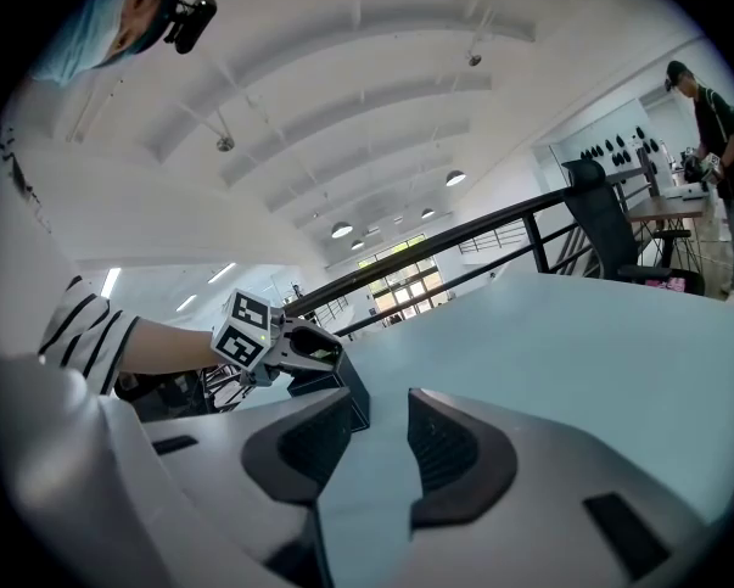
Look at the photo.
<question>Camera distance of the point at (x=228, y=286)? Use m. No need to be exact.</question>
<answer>5.0 m, roughly.</answer>
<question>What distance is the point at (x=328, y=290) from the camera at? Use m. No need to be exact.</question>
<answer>I'd say 0.9 m.</answer>
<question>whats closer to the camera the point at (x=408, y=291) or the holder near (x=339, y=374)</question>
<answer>The closer one is the holder near (x=339, y=374).</answer>
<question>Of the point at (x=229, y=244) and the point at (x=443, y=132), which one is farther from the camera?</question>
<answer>Probably the point at (x=443, y=132).</answer>
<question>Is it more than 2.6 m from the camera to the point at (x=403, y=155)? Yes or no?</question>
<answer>yes</answer>
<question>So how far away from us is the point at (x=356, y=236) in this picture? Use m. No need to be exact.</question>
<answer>6.6 m from the camera.</answer>
